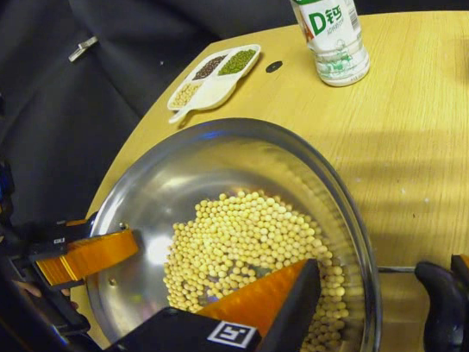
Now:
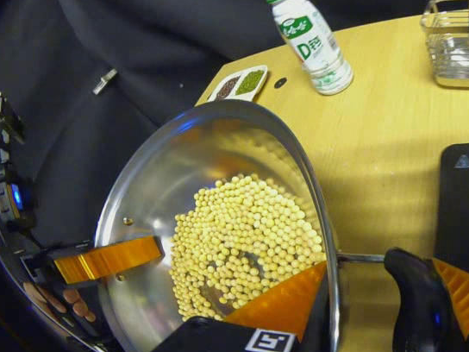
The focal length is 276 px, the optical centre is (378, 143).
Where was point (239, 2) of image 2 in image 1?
out of view
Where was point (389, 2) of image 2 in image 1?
out of view
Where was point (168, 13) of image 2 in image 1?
out of view
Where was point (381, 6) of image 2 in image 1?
out of view
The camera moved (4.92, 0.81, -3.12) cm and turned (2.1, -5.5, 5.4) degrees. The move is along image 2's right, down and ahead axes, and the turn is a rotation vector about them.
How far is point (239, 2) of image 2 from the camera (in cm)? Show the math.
Match in image 1: out of view, so can't triangulate
Estimated depth ≈ 49.8 cm
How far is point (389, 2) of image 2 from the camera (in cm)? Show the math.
Match in image 1: out of view, so can't triangulate
Estimated depth ≈ 50.4 cm
